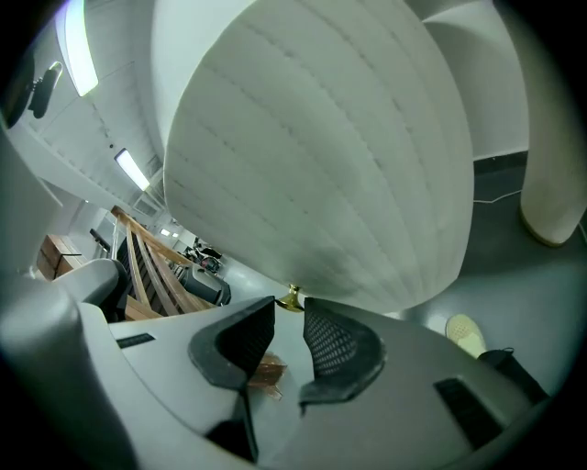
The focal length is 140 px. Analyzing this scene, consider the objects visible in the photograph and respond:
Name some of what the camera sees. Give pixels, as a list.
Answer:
- small brass knob (292, 295)

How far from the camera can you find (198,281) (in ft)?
4.620
